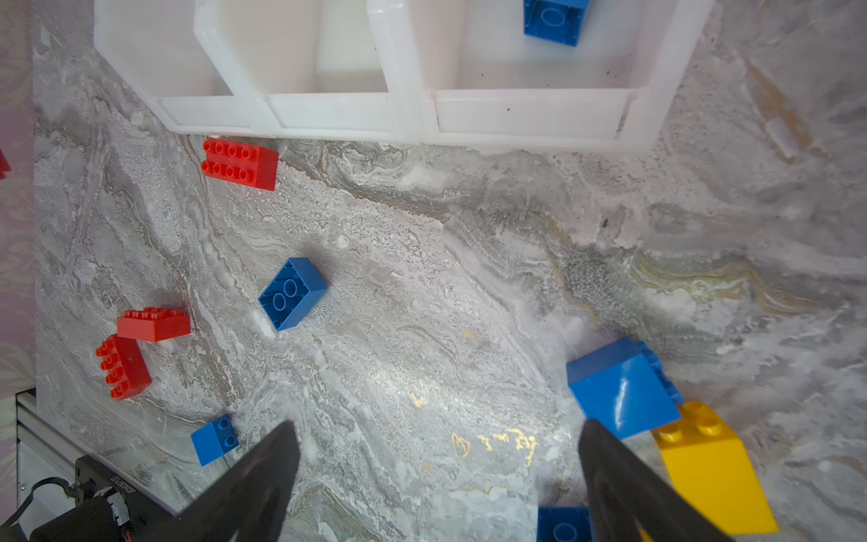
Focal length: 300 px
Which way in the image would the blue brick at 552,17 need to slide to cover the blue lego at 296,288, right or left? Answer in JSON.
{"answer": "left"}
Suppose the yellow lego at 715,478 is rotated so it points at the blue brick at 552,17. Does it then point left or right in the camera's view? Answer in JSON.
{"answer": "left"}
Relative to the gripper, which way, left or right in the camera view, is the blue lego at 296,288's sideways misalignment? Answer in JSON.
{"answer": "left"}
A robot must reject the incorrect claim about distance to the camera. Which does it reject: the yellow lego at 715,478 is nearer or the blue lego at 296,288 is nearer? Answer in JSON.
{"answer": "the blue lego is nearer"}
